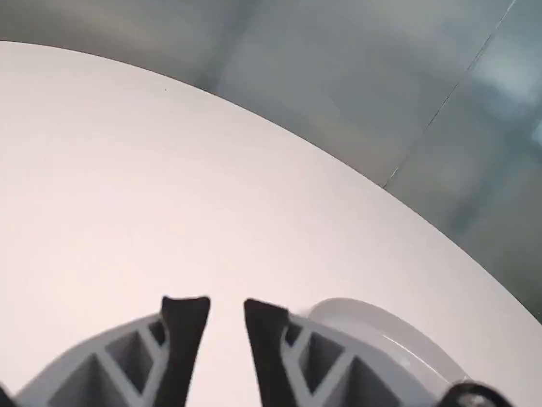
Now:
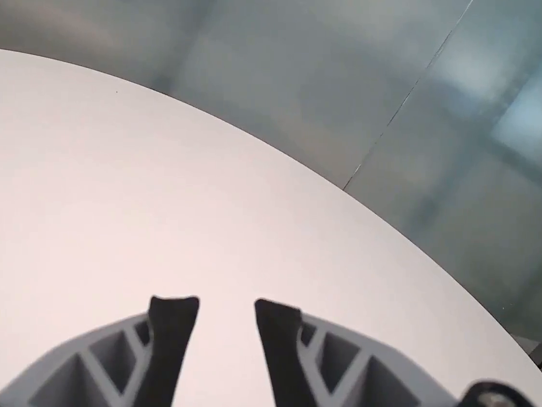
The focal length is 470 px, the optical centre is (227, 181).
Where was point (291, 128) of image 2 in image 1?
[329, 128]
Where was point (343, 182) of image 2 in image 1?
[380, 183]
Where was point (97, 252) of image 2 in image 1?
[154, 243]
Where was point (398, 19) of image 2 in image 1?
[438, 20]
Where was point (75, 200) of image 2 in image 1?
[131, 193]
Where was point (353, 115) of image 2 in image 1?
[391, 116]
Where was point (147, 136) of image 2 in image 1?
[192, 133]
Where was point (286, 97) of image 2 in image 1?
[324, 97]
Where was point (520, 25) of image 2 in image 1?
out of view
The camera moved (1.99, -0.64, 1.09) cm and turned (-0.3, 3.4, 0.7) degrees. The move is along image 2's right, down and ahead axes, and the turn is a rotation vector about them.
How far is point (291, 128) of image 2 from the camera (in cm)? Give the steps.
In image 1: (329, 128)
Lens distortion: small
Without the rotation = (329, 128) rotated by (0.3, -3.4, -0.7) degrees = (300, 125)
Shift in x = 300 - 291 = 9 px, too small to triangulate
Depth ≈ 98.2 cm
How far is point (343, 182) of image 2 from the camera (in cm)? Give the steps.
In image 1: (380, 183)
Lens distortion: small
Without the rotation = (380, 183) rotated by (0.3, -3.4, -0.7) degrees = (350, 179)
Shift in x = 350 - 343 = 7 px, too small to triangulate
Depth ≈ 107.3 cm
